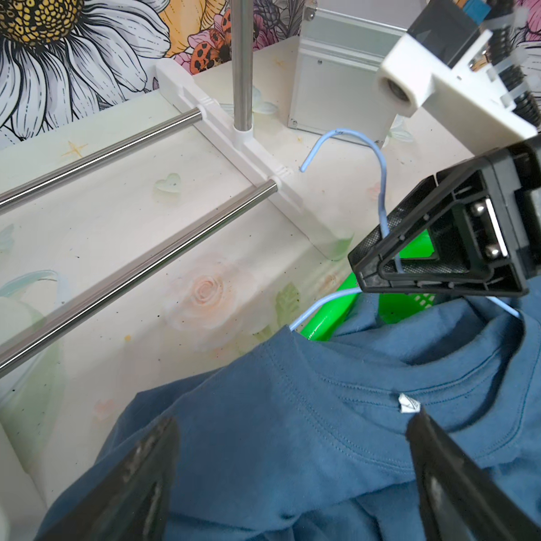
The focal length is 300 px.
> Tool tip moves 40 mm along its heading. Still short of the slate blue t-shirt near x=537, y=389 afterwards?
[a] No
[b] Yes
[b]
> Gripper needs to go left or right to reach the slate blue t-shirt near x=537, y=389?
[a] right
[b] left
[a]
